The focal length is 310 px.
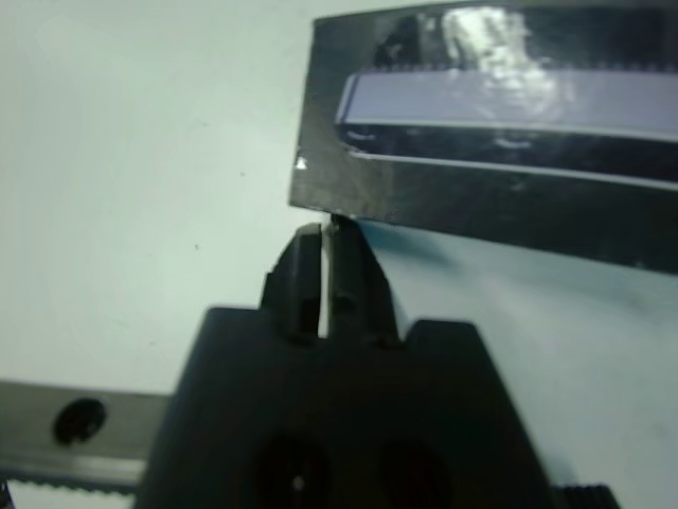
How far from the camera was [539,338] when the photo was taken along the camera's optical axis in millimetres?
100

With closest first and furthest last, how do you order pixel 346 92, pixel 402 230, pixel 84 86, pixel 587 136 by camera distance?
pixel 587 136, pixel 346 92, pixel 402 230, pixel 84 86

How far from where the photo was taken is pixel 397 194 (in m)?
0.087

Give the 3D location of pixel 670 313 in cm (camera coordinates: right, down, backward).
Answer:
(9.8, 1.6, -8.5)

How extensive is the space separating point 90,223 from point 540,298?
0.808ft

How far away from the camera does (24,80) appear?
0.220 meters

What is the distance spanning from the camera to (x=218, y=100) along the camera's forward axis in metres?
0.146

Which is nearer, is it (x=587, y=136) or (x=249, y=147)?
(x=587, y=136)

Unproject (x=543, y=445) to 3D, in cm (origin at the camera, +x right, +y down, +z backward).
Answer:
(7.4, 6.3, -10.3)

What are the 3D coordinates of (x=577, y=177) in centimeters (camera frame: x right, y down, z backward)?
(5.7, -1.8, -6.9)

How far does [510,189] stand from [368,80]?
48mm

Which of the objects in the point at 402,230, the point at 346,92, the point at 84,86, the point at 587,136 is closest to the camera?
the point at 587,136

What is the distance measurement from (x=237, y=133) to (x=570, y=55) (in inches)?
4.77

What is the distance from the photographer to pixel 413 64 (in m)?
0.082

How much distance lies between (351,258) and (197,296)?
0.115 m

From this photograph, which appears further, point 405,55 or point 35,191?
point 35,191

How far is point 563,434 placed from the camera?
0.329 ft

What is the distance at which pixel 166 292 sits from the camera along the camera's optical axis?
0.583ft

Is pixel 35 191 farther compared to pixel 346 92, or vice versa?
pixel 35 191

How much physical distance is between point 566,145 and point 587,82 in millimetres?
14

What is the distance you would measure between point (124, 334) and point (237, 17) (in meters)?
0.189

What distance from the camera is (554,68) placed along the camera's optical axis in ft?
0.226

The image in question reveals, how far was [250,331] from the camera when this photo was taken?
54 millimetres
